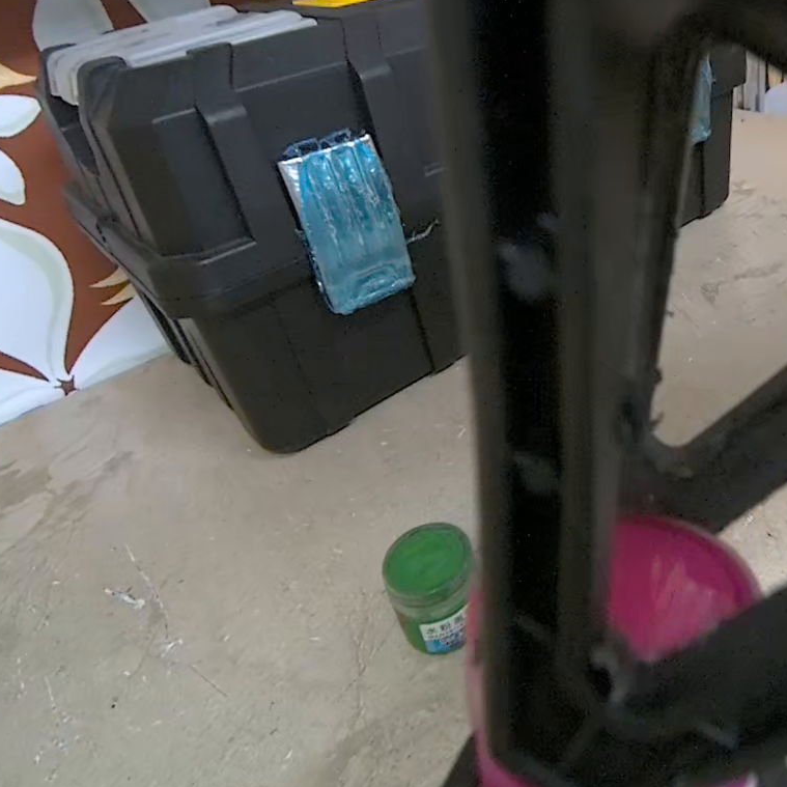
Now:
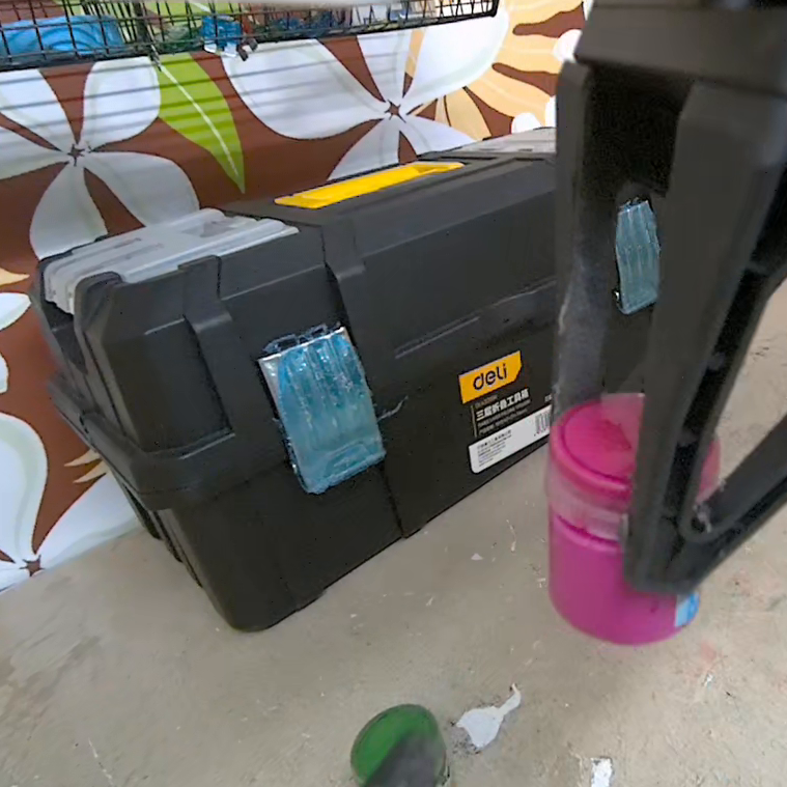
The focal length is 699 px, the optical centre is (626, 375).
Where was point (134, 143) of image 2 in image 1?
out of view
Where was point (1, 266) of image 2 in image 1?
[5, 65]
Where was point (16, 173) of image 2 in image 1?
out of view
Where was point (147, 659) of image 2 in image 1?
[180, 475]
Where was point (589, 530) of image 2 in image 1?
moved
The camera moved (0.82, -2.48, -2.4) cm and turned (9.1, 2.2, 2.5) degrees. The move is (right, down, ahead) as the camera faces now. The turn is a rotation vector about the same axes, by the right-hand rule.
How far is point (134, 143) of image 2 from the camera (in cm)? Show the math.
Same point in image 1: out of view, so can't triangulate
Estimated depth ≈ 48.2 cm
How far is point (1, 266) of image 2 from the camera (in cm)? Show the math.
Same point in image 1: (5, 65)
Lens distortion: small, but non-square pixels can throw off triangulation
Estimated depth ≈ 44.5 cm
